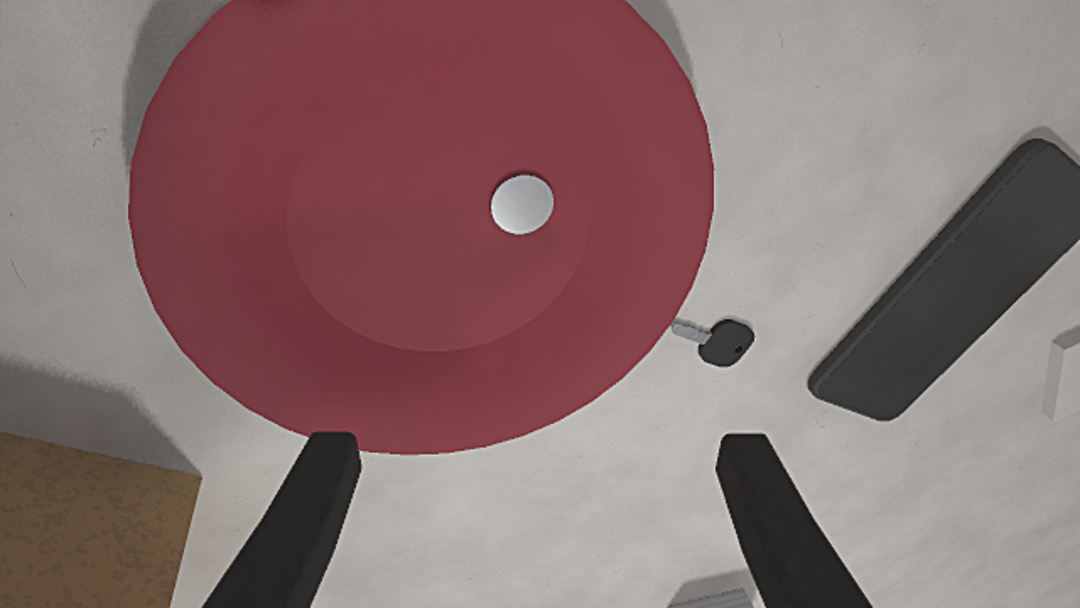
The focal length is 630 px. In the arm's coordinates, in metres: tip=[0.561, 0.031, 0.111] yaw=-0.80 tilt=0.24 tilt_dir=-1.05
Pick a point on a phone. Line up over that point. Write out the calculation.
Phone: at (957, 284)
Spot straight below the gripper: (459, 196)
Gap right in the picture ≈ 0.224 m
Gap up in the picture ≈ -0.066 m
Picture right, in the arm's axes = (cos(yaw), sin(yaw)) = (cos(-0.80), sin(-0.80)) = (0.697, -0.717)
Picture up, in the arm's axes = (-sin(yaw), cos(yaw)) = (0.717, 0.697)
Move = gap right · picture right + gap up · picture up = 0.224 · (0.697, -0.717) + (-0.066) · (0.717, 0.697) = (0.109, -0.207) m
Target = tip + move = (0.561, 0.031) + (0.109, -0.207) = (0.670, -0.176) m
Length of the move = √(0.109² + (-0.207)²) = 0.234 m
Lined up to begin with (within 0.02 m)? 0.234 ≥ 0.02, so no
